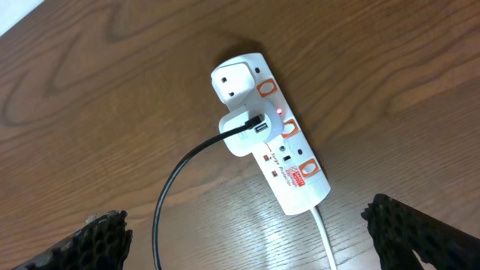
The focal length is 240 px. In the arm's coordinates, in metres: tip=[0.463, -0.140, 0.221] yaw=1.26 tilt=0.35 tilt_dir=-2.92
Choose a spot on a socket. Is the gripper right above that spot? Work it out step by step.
Socket: pixel (277, 142)
Going straight down, the gripper lands at: (268, 144)
Gap right in the image ≈ 0.010 m
Gap up in the image ≈ -0.002 m
Image right, in the arm's axes = (cos(yaw), sin(yaw)) = (cos(1.26), sin(1.26)) = (0.306, 0.952)
Image up, in the arm's axes = (-sin(yaw), cos(yaw)) = (-0.952, 0.306)
Move = gap right × image right + gap up × image up = 0.010 × (0.306, 0.952) + (-0.002) × (-0.952, 0.306) = (0.005, 0.009) m
Goal = tip + move = (0.463, -0.140) + (0.005, 0.009) = (0.468, -0.131) m
Length of the move = √(0.005² + 0.009²) = 0.010 m
Lined up (within 0.02 m)? 0.010 < 0.02, so yes
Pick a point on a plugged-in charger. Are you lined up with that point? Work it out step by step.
Plugged-in charger: pixel (238, 136)
Going straight down, the gripper lands at: (268, 144)
Gap right in the image ≈ -0.032 m
Gap up in the image ≈ 0.010 m
Image right, in the arm's axes = (cos(yaw), sin(yaw)) = (cos(1.26), sin(1.26)) = (0.306, 0.952)
Image up, in the arm's axes = (-sin(yaw), cos(yaw)) = (-0.952, 0.306)
Move = gap right × image right + gap up × image up = -0.032 × (0.306, 0.952) + 0.010 × (-0.952, 0.306) = (-0.019, -0.027) m
Goal = tip + move = (0.463, -0.140) + (-0.019, -0.027) = (0.444, -0.167) m
Length of the move = √((-0.019)² + (-0.027)²) = 0.033 m
Lined up (within 0.02 m)? 0.033 ≥ 0.02, so no
